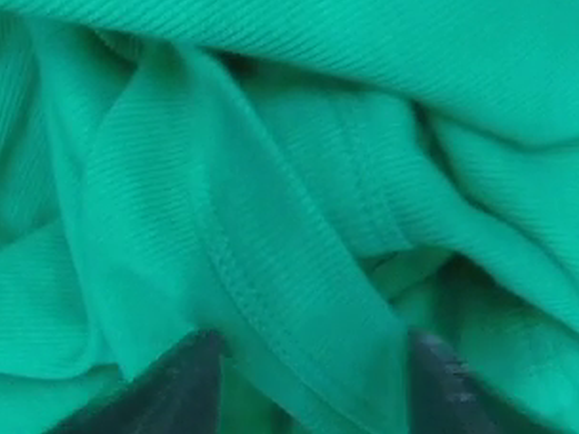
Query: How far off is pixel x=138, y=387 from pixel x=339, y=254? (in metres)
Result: 0.052
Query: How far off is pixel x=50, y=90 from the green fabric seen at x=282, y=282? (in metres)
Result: 0.067
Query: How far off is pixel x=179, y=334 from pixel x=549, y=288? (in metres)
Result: 0.077
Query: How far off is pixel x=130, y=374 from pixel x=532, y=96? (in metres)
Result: 0.104
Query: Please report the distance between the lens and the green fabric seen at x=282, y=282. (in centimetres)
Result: 14.9
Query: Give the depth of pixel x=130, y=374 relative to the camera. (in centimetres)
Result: 16.5
